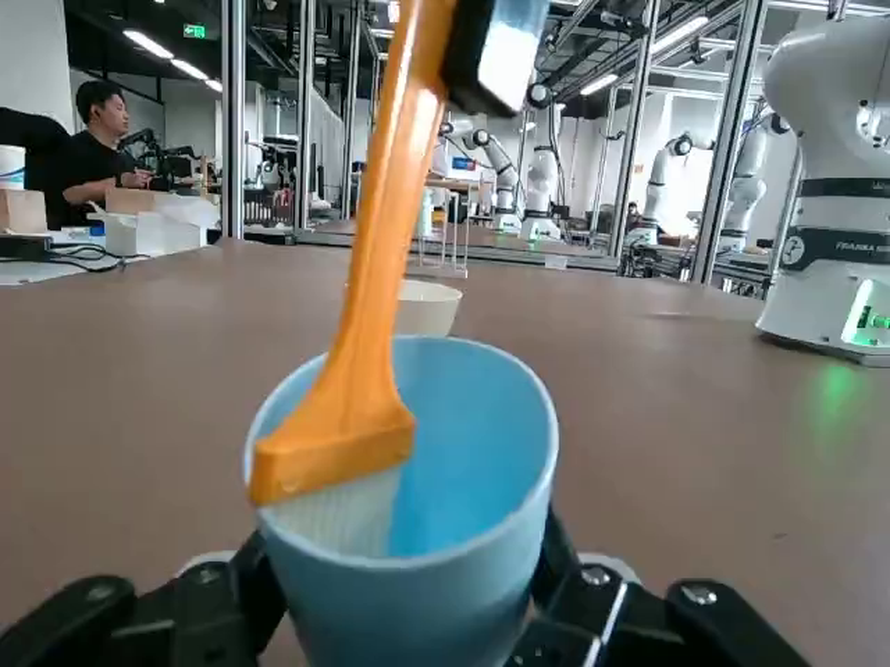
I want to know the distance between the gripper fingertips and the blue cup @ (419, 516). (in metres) around 0.002 metres
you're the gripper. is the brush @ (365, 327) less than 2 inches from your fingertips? no
